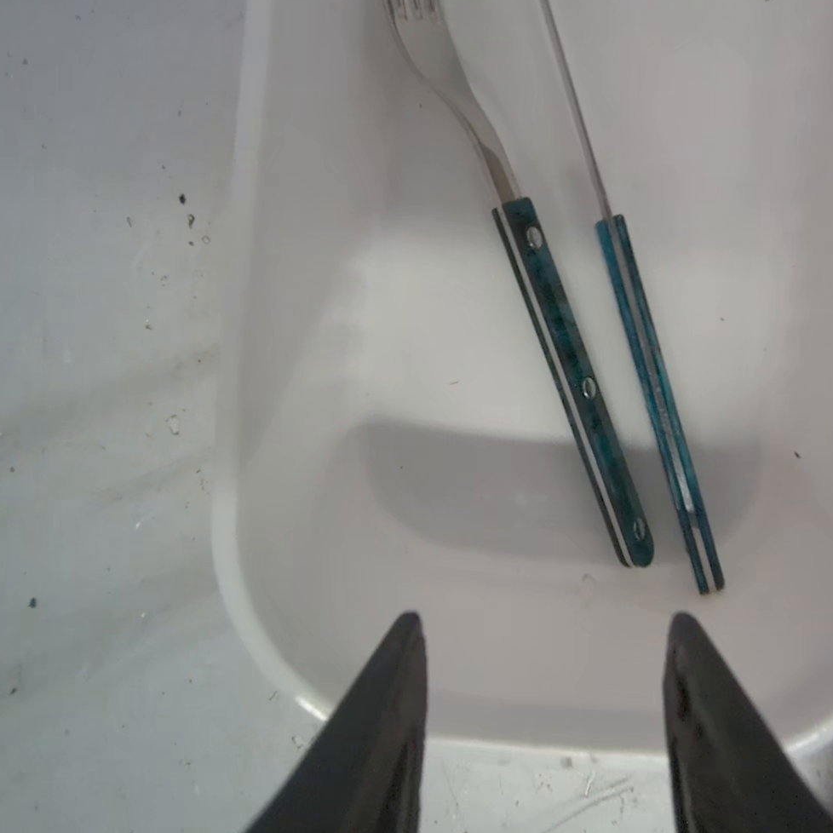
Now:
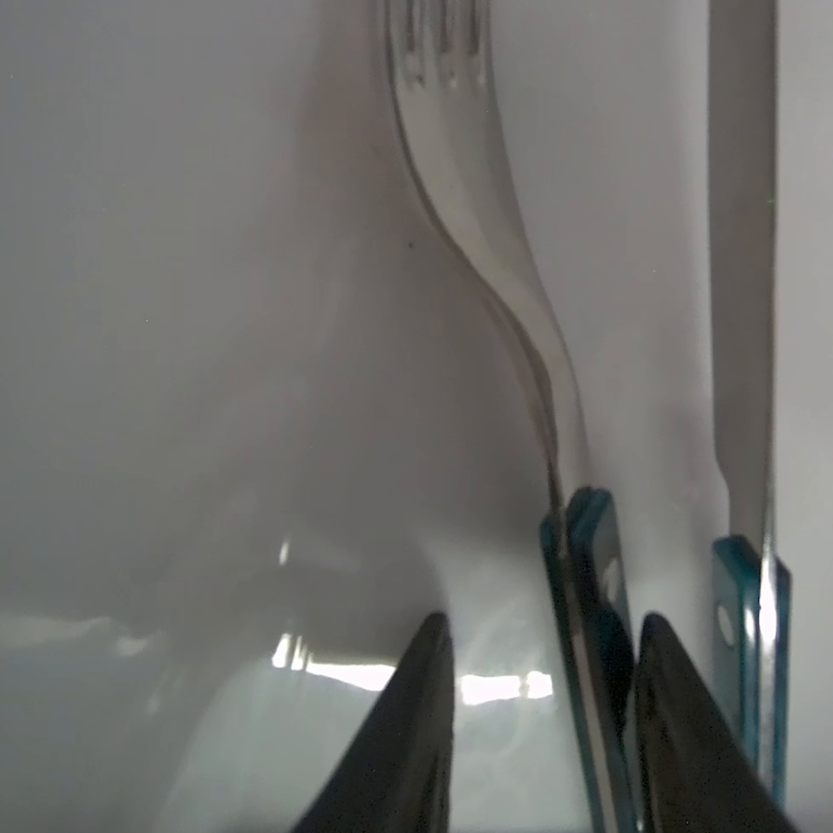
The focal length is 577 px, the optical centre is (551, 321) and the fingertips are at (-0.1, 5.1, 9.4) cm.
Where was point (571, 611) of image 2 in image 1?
[515, 254]
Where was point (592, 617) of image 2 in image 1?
[525, 254]
